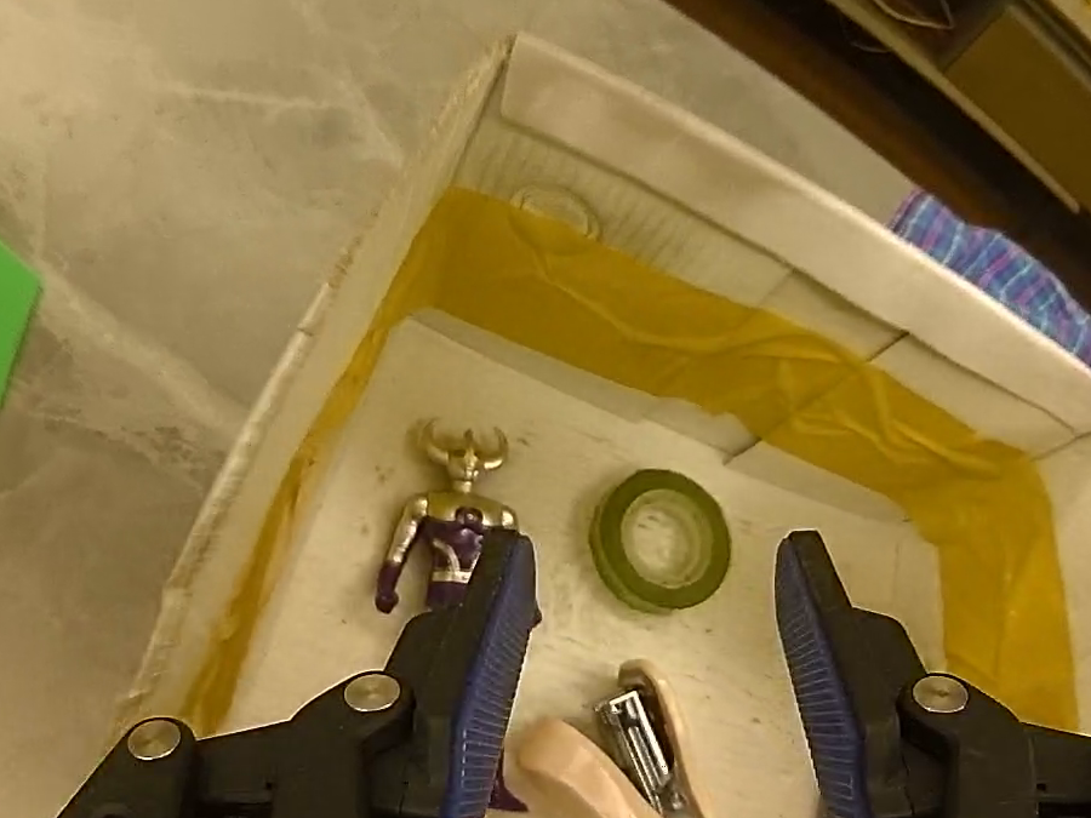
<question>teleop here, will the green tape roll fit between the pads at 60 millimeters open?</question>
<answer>yep</answer>
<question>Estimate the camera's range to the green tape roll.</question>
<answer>~247 millimeters</answer>
